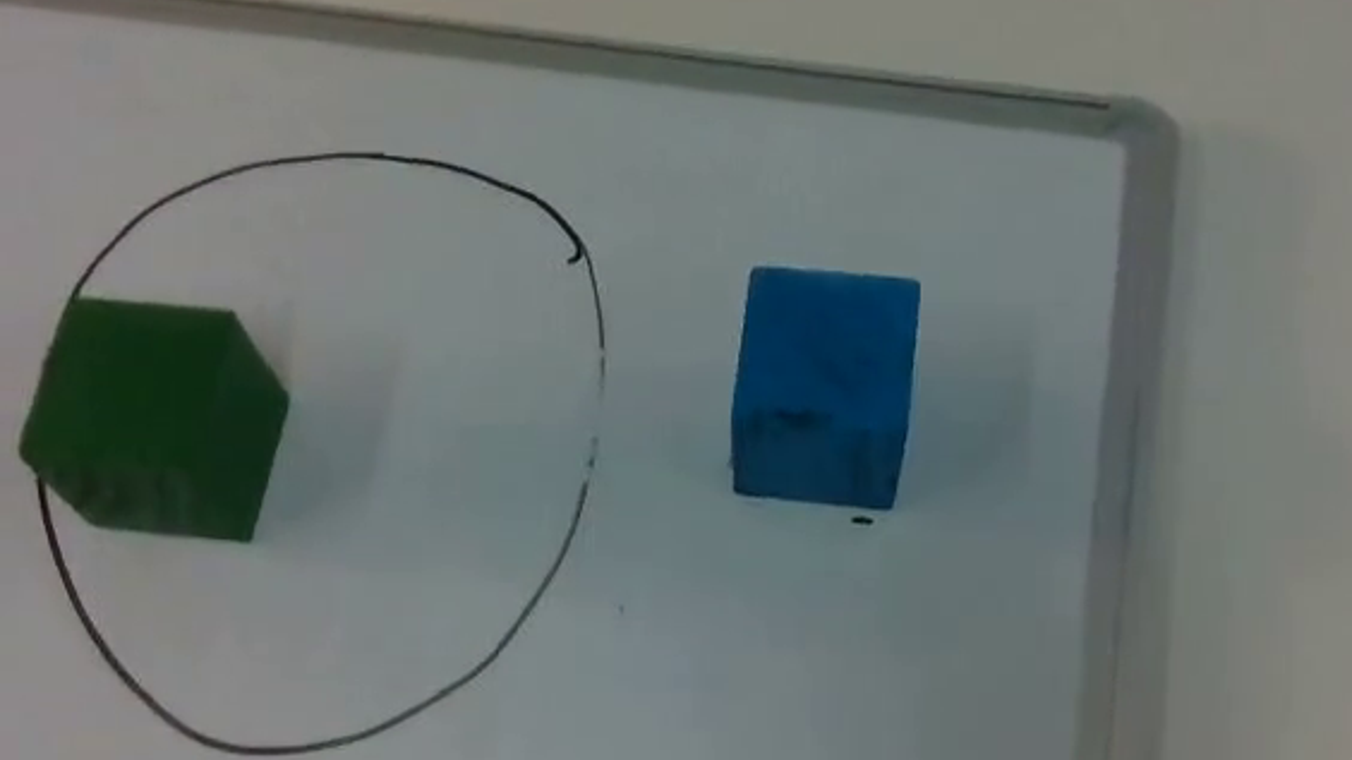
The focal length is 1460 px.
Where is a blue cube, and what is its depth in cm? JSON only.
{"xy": [828, 339], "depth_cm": 40.4}
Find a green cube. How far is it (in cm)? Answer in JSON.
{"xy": [157, 415], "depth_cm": 40.1}
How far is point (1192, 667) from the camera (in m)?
0.421
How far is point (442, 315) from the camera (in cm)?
47.1
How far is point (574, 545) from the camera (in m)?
0.437
